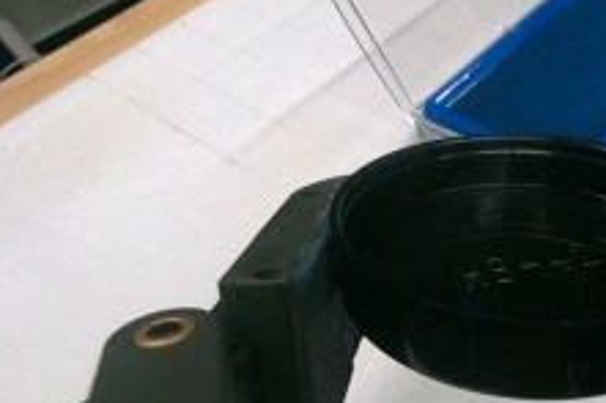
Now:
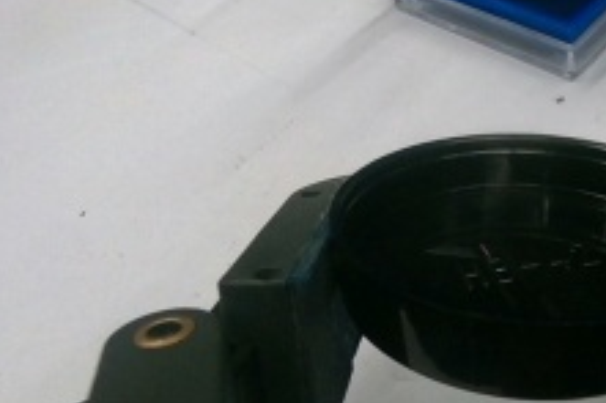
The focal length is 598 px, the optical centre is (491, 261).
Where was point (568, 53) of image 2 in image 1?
hidden
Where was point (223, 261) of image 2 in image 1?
hidden
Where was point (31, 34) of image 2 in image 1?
[81, 160]
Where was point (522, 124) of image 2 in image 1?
hidden
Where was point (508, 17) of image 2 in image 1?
hidden
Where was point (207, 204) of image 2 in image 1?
hidden
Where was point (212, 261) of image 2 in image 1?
hidden
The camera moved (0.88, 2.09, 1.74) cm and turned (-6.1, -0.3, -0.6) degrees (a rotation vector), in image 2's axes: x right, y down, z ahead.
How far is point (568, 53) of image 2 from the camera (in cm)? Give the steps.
In image 1: hidden, so can't triangulate
Estimated depth ≈ 19.4 cm
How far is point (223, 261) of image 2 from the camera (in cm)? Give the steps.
In image 1: hidden, so can't triangulate
Estimated depth ≈ 18.1 cm
